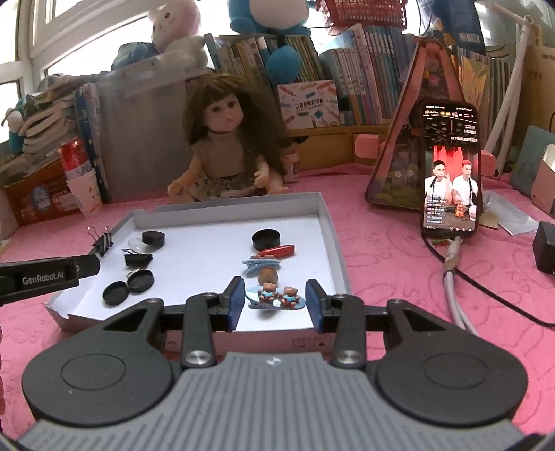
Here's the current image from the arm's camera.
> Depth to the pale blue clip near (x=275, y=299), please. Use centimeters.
I'd estimate 14.0 centimeters.
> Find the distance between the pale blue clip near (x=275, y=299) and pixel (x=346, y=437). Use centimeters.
Around 10.8 centimeters.
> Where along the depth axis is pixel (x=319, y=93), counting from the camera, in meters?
Approximately 0.469 meters.
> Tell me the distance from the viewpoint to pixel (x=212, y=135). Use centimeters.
Somewhere near 42.8 centimeters.
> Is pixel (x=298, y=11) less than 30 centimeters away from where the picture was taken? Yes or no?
no
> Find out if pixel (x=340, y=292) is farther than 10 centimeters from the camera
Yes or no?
yes
